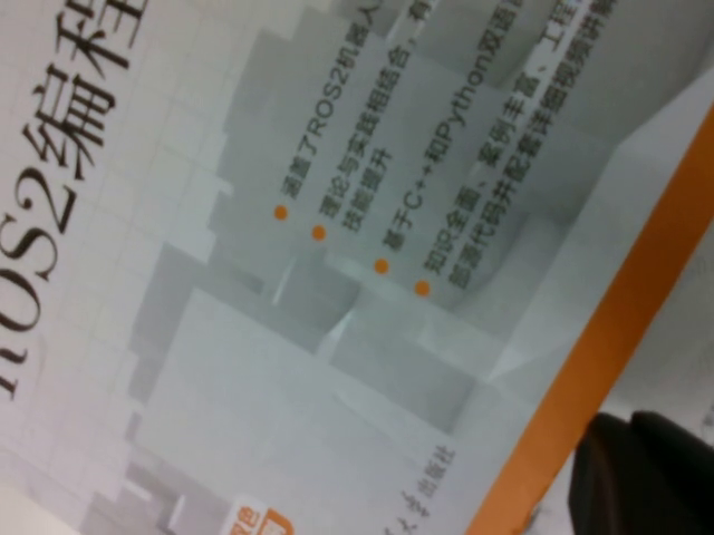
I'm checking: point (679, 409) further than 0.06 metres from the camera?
yes
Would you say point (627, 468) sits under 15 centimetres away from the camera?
yes
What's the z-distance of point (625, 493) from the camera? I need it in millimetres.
88 millimetres
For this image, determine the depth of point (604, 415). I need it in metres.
0.113 metres
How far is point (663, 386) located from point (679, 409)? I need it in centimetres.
0.6 centimetres
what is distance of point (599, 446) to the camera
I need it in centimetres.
10.3 centimetres
